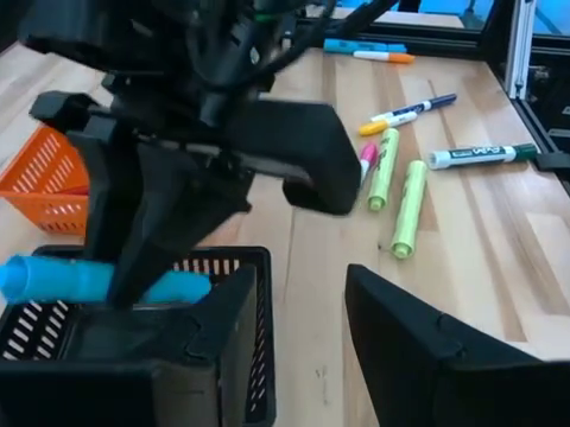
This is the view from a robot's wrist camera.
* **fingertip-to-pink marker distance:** 32.2 centimeters
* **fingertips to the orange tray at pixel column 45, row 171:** 31.3 centimeters
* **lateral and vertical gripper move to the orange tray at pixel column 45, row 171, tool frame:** 20.7 centimeters left / 2.1 centimeters down
